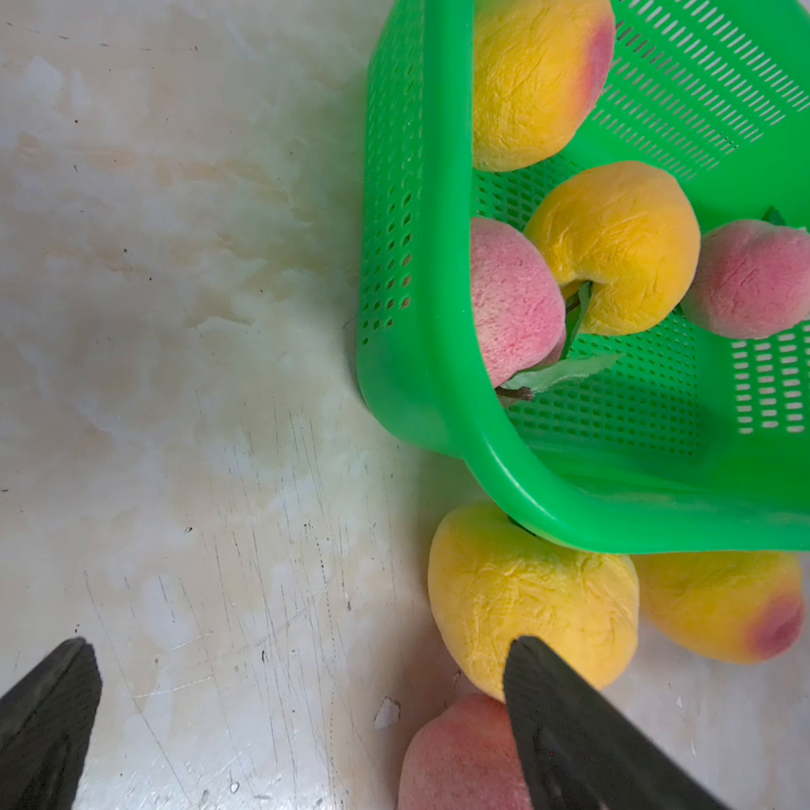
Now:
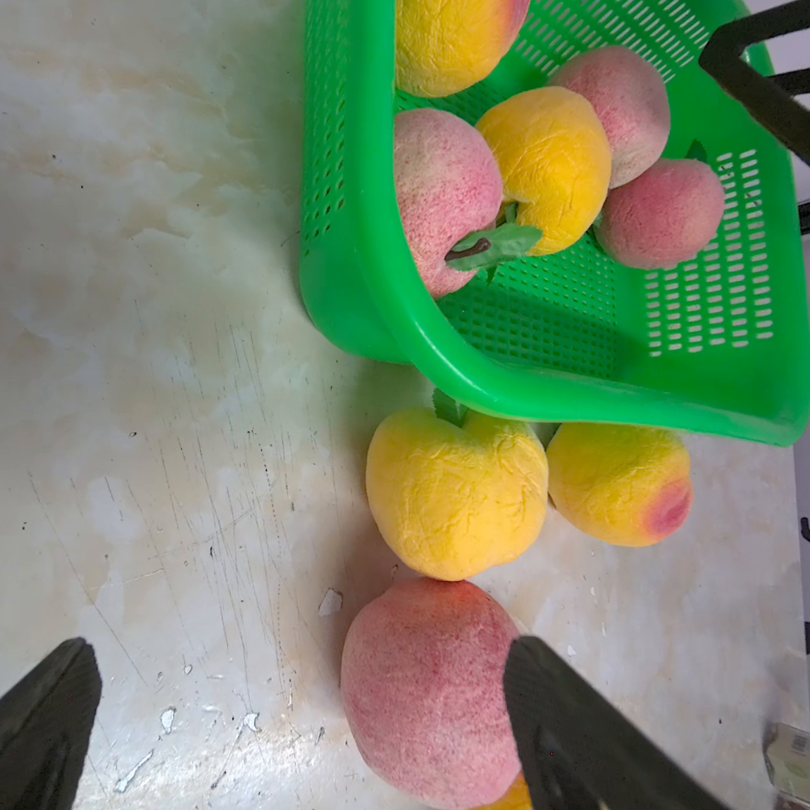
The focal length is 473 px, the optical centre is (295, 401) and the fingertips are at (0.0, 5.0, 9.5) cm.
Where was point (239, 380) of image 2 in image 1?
[297, 470]
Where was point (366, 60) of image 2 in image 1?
[448, 174]
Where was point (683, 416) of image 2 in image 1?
[792, 535]
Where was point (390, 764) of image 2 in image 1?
out of view
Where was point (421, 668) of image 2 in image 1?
out of view
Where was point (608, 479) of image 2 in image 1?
[702, 586]
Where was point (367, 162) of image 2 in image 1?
[441, 282]
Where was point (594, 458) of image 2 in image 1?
[685, 561]
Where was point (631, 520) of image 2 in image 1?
[731, 635]
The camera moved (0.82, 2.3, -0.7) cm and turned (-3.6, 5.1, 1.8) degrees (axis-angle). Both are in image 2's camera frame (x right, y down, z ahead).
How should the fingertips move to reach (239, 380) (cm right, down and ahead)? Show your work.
Match in image 1: (297, 470)
Lens distortion: small, but non-square pixels can throw off triangulation
Depth ≈ 20.4 cm
Right of the camera = (x - centre x) × depth / focal length = (239 - 295) × 20.4 / 473 = -2.4 cm
Down from the camera = (y - centre y) × depth / focal length = (380 - 401) × 20.4 / 473 = -0.9 cm
From the fingertips = (right, down, depth) - fingertips = (-2.4, -0.9, 20.4) - (0.0, 5.0, 9.5) = (-2.4, -5.9, 10.9) cm
Is that point where the fingertips would close? no
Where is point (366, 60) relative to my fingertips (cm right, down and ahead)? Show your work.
Match in image 1: (448, 174)
Lens distortion: small, but non-square pixels can throw off triangulation
Depth ≈ 12.8 cm
Right of the camera ≈ 1.9 cm
Down from the camera ≈ -8.6 cm
From the fingertips = (right, down, depth) - fingertips = (1.9, -8.6, 12.8) - (0.0, 5.0, 9.5) = (1.9, -13.6, 3.3) cm
Is that point where the fingertips would close? no
